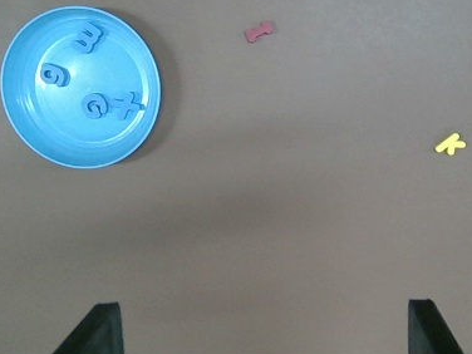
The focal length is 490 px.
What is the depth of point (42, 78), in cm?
60.2
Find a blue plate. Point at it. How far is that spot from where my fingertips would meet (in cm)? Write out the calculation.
Where the fingertips would meet: at (266, 308), depth ~ 16.4 cm
Blue plate: at (79, 75), depth ~ 60.5 cm
Forward = object depth - fingertip depth = 60.5 - 16.4 = 44.1 cm
Right of the fingertips ~ -26.3 cm
Down from the fingertips ~ -12.9 cm
Distance = sqrt(forward**2 + right**2 + down**2) = sqrt(44.1**2 + (-26.3)**2 + (-12.9)**2) = 52.9 cm
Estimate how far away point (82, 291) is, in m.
0.649
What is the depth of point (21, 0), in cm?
59.9
